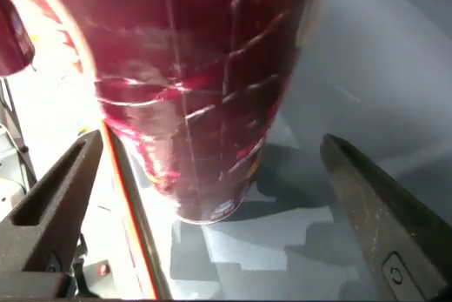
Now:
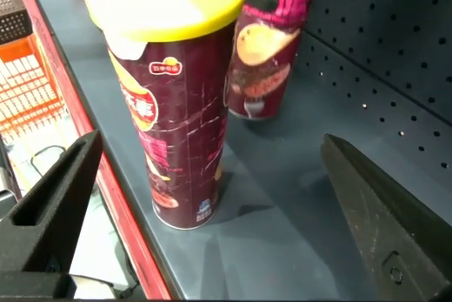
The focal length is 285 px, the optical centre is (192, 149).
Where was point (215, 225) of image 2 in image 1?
[237, 223]
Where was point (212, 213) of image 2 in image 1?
[235, 207]
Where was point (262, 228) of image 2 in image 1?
[307, 237]
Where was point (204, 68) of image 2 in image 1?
moved
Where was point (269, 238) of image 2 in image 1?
[316, 253]
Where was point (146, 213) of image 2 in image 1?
[143, 191]
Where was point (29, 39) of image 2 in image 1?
out of view
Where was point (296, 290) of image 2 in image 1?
out of view
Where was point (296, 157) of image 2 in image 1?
[375, 132]
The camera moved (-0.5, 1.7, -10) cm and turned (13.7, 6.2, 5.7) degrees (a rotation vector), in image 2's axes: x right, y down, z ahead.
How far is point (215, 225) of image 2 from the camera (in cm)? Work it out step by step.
Match in image 1: (237, 223)
Lens distortion: small
Without the rotation = (237, 223) rotated by (-13.7, -6.2, -5.7) degrees = (220, 297)
Parallax in y = 297 - 225 = 72 px
Pixels from centre = 297 - 149 = 148 px
Depth = (focal length * move down - pixels from centre * move ahead) / parallax = (285 * 1.7 - 148 * (-10)) / 72 = (484.5 - (-1480)) / 72 = 1964.5 / 72 = 27.3 cm
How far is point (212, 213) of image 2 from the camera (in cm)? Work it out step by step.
Match in image 1: (235, 207)
Lens distortion: small
Without the rotation = (235, 207) rotated by (-13.7, -6.2, -5.7) degrees = (215, 278)
Parallax in y = 278 - 213 = 65 px
Pixels from centre = 278 - 149 = 129 px
Depth = (focal length * move down - pixels from centre * move ahead) / parallax = (285 * 1.7 - 129 * (-10)) / 65 = (484.5 - (-1290)) / 65 = 1774.5 / 65 = 27.3 cm
